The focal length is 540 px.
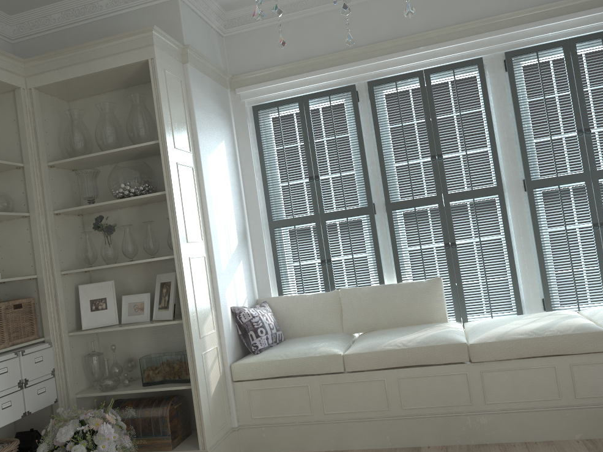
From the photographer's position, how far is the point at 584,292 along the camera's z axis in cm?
385

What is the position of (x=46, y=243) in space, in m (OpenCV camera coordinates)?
(-1.68, 0.11, 3.56)

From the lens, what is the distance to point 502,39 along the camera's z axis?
3998 mm

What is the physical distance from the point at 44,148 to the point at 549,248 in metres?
3.57

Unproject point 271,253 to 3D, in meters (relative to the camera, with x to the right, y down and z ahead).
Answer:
(-0.24, 0.23, 4.46)

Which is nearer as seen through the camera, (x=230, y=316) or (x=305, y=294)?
(x=230, y=316)

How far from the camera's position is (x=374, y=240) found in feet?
13.8

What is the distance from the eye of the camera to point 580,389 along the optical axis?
3166mm

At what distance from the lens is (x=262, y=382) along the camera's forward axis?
364 cm

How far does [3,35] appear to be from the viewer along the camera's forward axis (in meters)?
4.00

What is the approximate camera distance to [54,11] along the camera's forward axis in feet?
13.0

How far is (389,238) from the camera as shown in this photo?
4237mm

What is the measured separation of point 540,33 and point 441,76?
743mm

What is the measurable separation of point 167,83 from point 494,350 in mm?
2622

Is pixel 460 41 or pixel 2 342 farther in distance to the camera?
pixel 460 41

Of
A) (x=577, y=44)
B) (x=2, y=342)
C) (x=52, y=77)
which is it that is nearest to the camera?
(x=2, y=342)

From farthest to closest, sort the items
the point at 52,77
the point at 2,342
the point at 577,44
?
1. the point at 577,44
2. the point at 52,77
3. the point at 2,342

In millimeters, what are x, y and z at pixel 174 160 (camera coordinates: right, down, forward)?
(-800, -414, 3412)

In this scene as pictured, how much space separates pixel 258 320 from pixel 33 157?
1.88 meters

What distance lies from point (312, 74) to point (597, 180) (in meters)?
2.24

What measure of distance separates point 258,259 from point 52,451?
2031mm

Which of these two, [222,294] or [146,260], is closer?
[146,260]

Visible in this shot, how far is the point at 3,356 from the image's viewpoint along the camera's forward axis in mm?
3081
